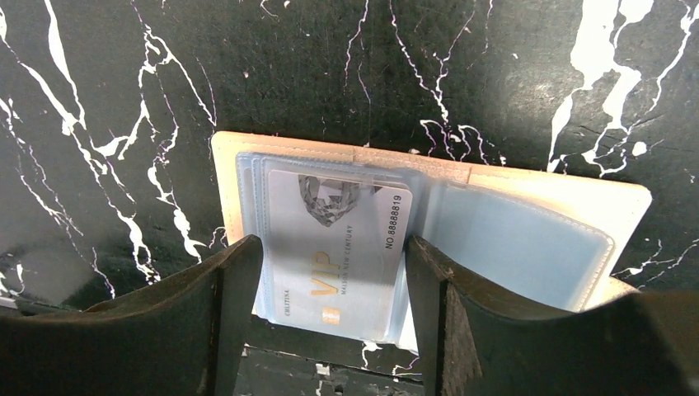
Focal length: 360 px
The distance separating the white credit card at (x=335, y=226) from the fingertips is 0.009 metres.
